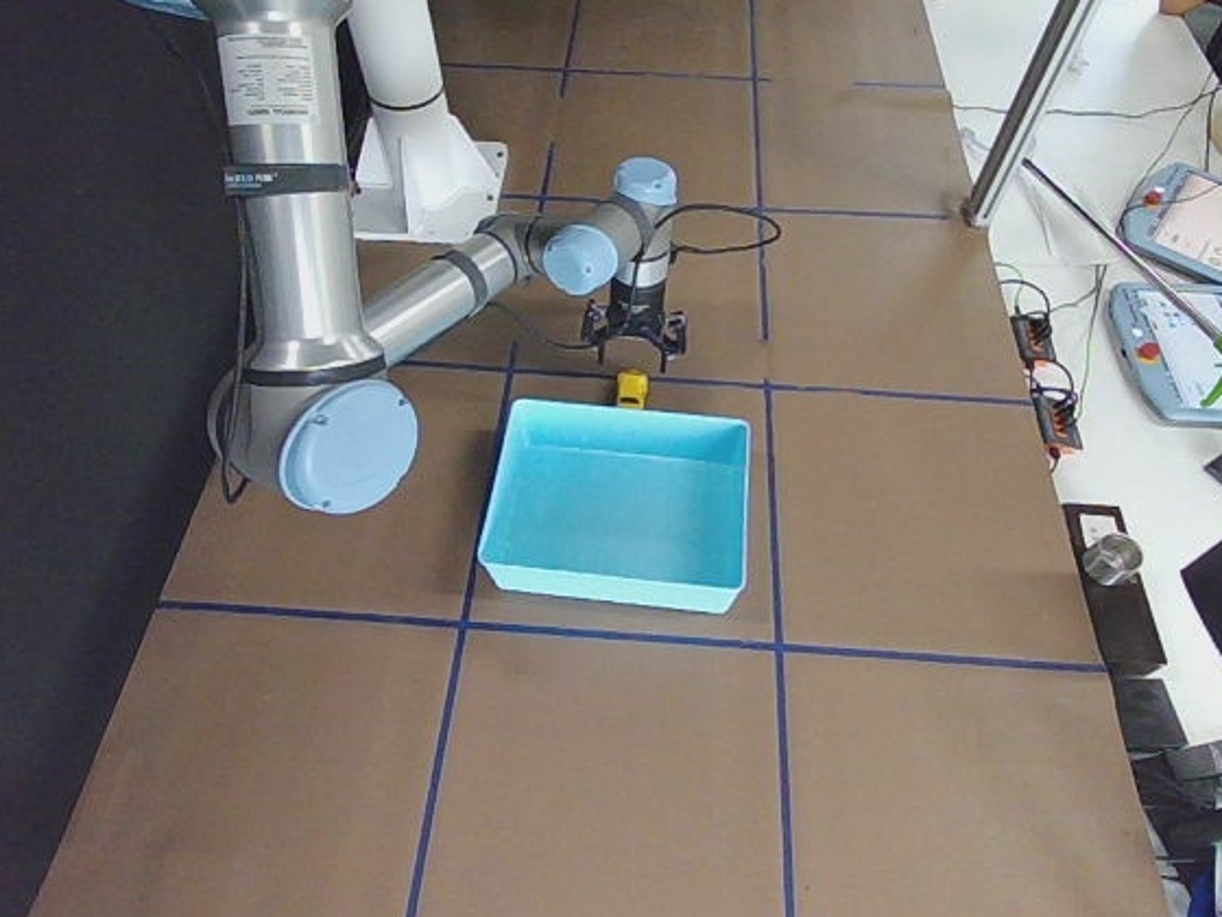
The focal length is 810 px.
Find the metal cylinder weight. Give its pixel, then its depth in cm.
(1116, 557), 109.5 cm
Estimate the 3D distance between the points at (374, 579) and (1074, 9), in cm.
122.4
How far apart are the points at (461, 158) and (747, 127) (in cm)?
57.6
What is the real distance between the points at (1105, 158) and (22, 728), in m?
2.108
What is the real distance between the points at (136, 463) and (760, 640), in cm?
89.0
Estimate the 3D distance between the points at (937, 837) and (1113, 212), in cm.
127.7
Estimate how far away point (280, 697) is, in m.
0.971
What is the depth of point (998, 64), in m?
1.908
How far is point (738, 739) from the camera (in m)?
0.946
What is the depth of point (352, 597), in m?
1.046
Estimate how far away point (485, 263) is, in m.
0.944
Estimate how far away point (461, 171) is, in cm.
143.7
